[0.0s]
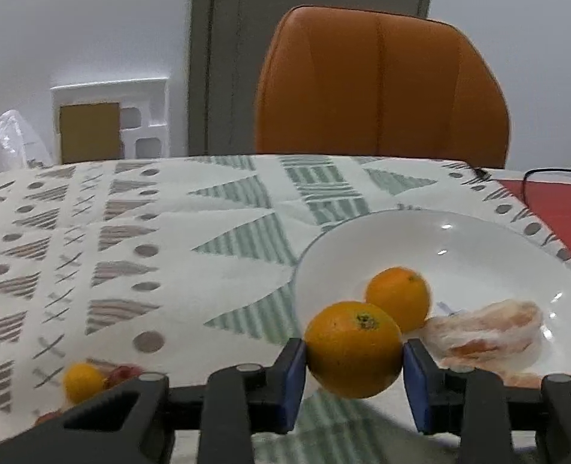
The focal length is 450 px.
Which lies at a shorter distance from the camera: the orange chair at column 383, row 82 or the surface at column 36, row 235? The surface at column 36, row 235.
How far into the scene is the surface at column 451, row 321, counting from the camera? 25.9 centimeters.
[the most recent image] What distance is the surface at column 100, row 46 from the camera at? 144.1 centimeters.
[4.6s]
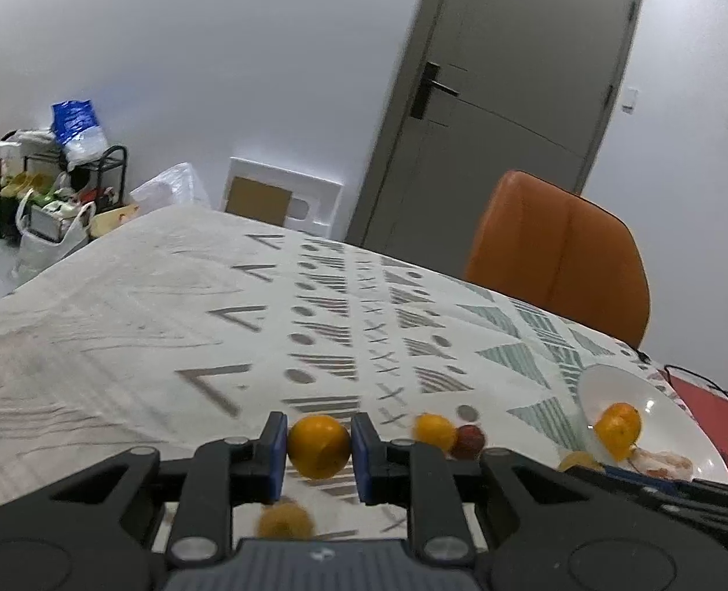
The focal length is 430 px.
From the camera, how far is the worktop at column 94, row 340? 23.8 centimeters.
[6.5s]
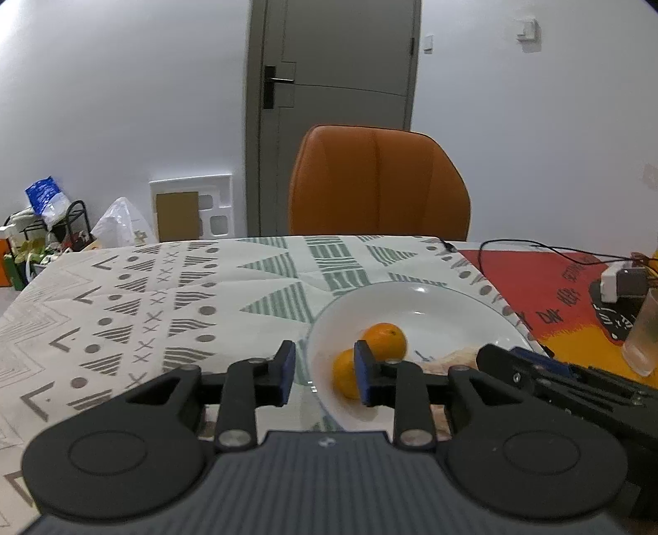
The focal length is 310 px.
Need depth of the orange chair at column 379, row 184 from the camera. 75.6 centimeters.
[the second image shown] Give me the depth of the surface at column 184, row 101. 152.1 centimeters.
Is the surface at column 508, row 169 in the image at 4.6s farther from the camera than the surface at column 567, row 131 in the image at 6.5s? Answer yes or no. Yes.
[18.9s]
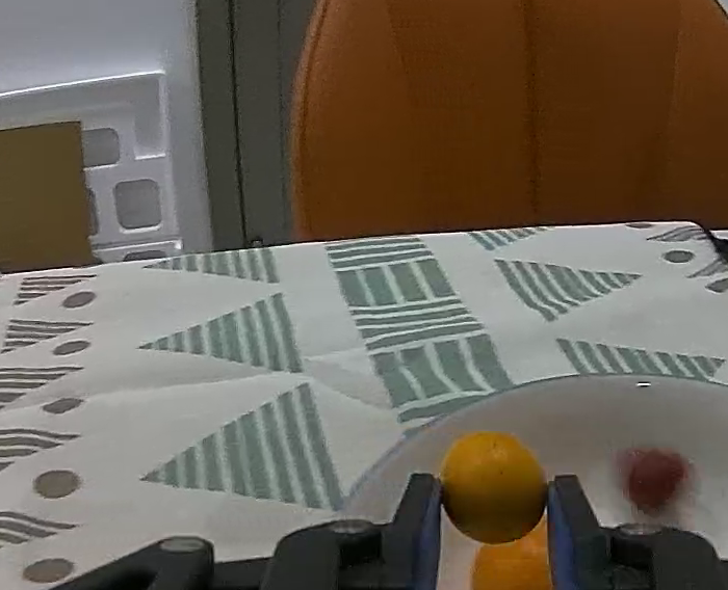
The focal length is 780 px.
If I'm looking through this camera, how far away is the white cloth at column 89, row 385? 33.5 centimeters.
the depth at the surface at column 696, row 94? 68.3 centimeters.
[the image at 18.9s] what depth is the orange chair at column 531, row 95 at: 70.2 centimeters.
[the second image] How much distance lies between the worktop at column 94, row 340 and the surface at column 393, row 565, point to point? 25.7 centimeters.
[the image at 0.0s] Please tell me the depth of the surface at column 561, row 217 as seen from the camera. 44.1 centimeters.
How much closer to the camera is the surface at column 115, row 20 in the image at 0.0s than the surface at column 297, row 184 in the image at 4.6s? 25.7 centimeters.
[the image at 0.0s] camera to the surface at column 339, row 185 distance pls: 44.1 centimeters.
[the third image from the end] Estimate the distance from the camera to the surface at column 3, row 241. 149.3 centimeters.
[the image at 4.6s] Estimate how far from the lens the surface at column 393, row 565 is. 5.4 centimeters.
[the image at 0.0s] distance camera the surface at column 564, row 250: 33.0 centimeters.
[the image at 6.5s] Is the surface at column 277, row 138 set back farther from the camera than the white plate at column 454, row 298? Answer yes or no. Yes.
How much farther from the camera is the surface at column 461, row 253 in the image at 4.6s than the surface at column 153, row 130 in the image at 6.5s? 48.9 centimeters.
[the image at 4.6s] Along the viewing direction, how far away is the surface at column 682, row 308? 100.9 centimeters.
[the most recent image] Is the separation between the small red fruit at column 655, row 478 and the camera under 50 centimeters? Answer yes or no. Yes.
